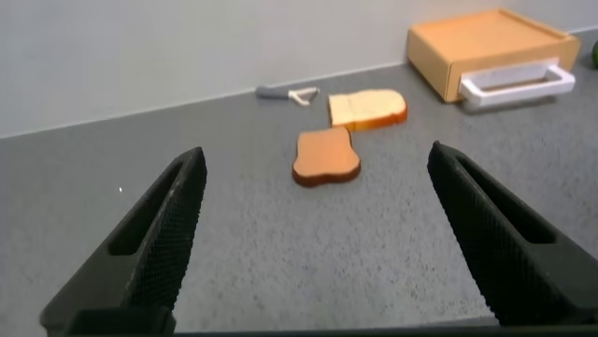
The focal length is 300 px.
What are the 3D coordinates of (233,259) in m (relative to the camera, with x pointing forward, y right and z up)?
(0.359, -0.072, -0.110)

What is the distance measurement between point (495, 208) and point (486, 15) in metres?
0.712

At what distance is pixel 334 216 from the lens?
383 mm

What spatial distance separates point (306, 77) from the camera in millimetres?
704

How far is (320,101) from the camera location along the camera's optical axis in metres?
0.617

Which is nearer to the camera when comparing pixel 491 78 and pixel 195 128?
pixel 491 78

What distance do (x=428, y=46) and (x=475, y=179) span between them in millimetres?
548

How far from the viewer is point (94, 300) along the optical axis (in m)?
0.062

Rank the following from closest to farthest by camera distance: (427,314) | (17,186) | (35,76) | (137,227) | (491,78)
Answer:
(137,227), (427,314), (491,78), (17,186), (35,76)

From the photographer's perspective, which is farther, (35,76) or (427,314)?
(35,76)

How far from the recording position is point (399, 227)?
35.3 centimetres

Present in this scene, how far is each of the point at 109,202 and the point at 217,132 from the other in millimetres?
223

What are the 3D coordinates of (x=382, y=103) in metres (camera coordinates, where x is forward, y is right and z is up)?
(0.532, 0.158, 0.113)

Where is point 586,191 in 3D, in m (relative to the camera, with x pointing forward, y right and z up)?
(0.343, 0.337, -0.028)

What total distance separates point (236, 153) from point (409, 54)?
1.443 feet

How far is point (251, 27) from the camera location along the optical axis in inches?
25.02

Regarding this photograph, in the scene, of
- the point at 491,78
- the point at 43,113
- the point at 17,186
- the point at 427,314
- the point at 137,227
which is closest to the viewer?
the point at 137,227

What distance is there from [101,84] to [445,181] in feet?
2.628

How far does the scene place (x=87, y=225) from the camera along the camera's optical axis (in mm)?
452

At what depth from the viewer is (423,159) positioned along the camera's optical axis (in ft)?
1.421

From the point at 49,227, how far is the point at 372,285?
1.595 ft

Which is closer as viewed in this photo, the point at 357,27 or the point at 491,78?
the point at 491,78

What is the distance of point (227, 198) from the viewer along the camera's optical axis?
1.452 ft
